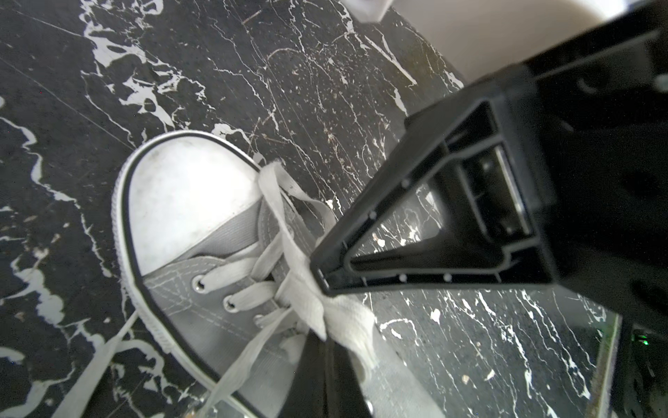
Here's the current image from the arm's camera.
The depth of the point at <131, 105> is 0.147 metres.
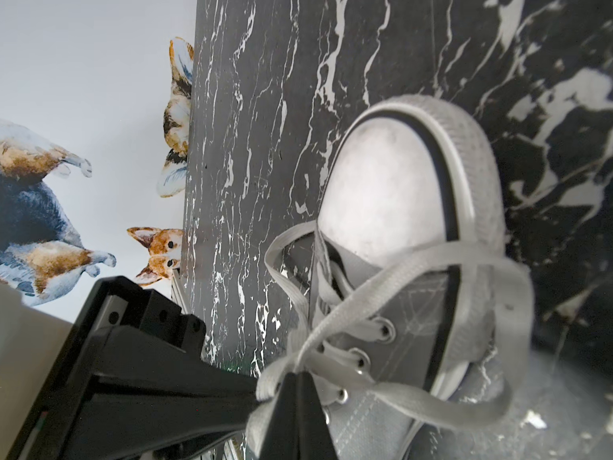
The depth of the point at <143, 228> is 0.593 metres.
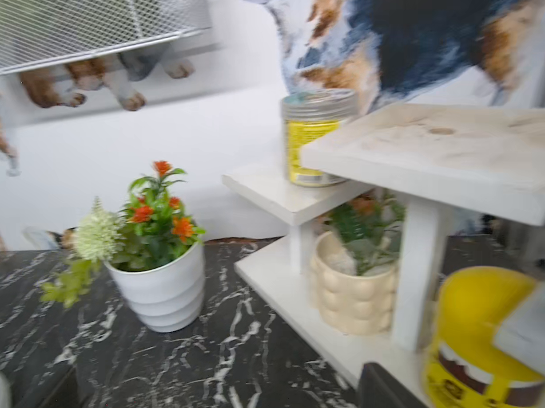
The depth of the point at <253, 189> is 0.364 metres.
